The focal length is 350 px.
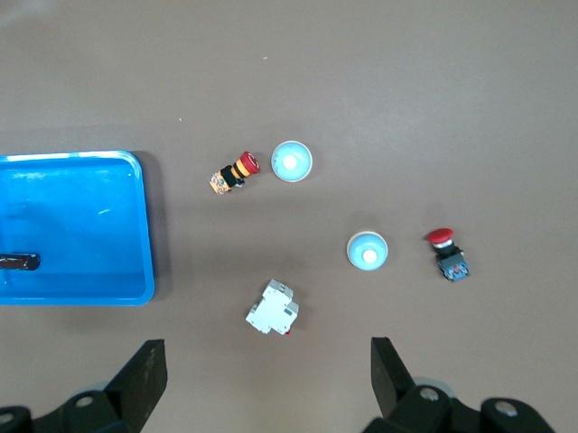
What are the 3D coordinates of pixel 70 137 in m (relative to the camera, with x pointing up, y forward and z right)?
(0.137, 0.590, -0.375)

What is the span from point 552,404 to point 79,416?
0.736 meters

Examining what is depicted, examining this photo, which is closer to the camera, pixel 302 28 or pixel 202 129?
pixel 302 28

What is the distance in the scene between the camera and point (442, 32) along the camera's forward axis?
499 millimetres

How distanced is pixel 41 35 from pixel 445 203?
70.5 cm

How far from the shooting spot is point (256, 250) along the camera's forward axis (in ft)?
1.934

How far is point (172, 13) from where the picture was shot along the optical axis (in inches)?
21.13

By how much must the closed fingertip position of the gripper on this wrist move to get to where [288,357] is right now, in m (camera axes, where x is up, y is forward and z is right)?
(-0.189, 0.455, 0.006)

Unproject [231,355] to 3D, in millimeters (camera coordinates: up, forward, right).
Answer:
(-250, 631, -108)

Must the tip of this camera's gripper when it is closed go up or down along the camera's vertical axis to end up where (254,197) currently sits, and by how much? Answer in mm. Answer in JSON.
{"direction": "up", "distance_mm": 94}

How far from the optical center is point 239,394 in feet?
2.111

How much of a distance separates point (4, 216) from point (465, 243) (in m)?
0.803

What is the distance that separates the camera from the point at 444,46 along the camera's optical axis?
0.502m

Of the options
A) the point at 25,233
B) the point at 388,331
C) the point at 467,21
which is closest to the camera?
the point at 467,21

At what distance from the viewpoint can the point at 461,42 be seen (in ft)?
1.636

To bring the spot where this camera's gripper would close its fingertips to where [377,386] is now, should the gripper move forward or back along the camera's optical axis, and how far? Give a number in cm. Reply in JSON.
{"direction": "back", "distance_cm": 2.5}

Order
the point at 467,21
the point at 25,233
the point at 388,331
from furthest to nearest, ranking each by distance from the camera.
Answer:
the point at 25,233, the point at 388,331, the point at 467,21

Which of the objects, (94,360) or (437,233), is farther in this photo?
(94,360)

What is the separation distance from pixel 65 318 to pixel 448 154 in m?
0.737

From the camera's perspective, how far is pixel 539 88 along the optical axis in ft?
1.632

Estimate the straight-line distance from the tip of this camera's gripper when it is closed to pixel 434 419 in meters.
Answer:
0.086

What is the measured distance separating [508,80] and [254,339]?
576 mm

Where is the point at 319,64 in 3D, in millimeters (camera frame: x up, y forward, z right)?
(232, 526, 42)

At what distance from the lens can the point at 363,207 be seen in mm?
556

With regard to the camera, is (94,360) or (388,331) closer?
(388,331)

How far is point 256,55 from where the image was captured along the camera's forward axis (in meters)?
0.533

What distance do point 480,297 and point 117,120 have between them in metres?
0.660
